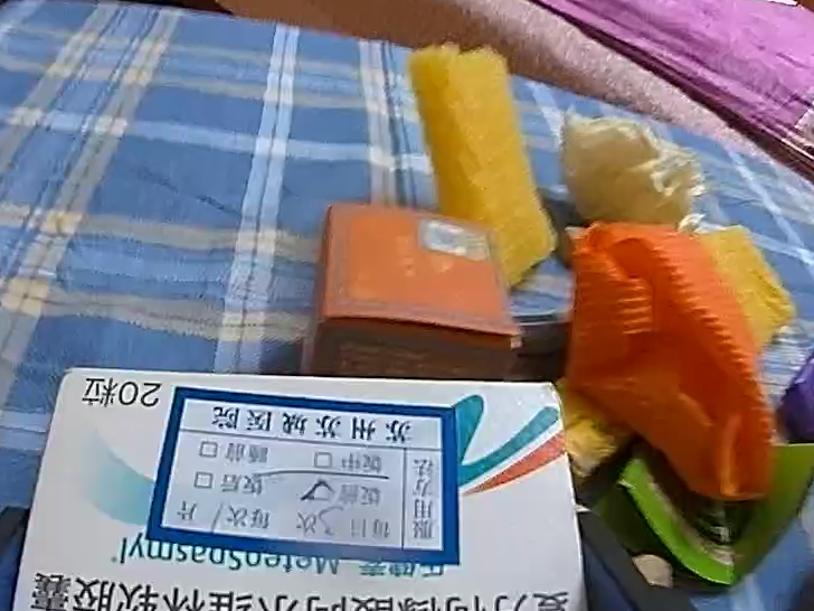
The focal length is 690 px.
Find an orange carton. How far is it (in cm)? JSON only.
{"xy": [414, 283], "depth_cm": 15.2}
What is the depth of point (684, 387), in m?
0.168
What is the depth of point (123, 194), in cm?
24.0
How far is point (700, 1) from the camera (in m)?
1.092
